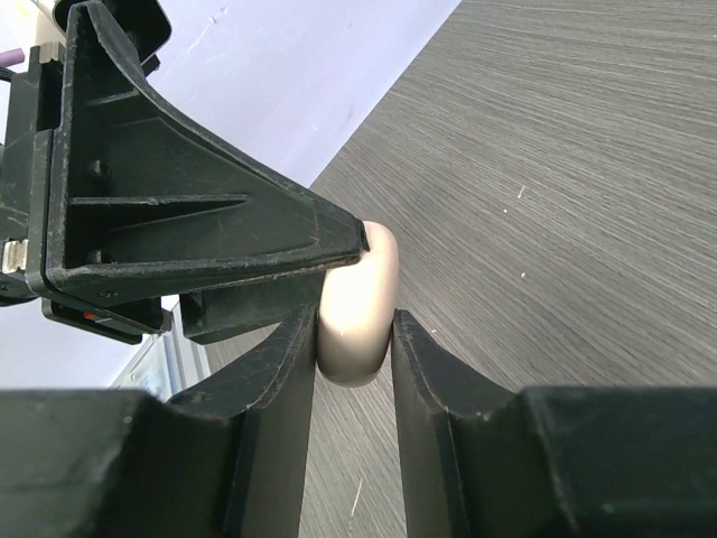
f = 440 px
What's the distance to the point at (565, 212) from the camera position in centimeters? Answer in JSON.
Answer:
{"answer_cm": 28.7}
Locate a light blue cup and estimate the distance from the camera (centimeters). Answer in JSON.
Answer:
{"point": null, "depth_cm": null}
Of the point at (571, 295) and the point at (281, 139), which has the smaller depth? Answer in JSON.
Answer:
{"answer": "point at (571, 295)"}
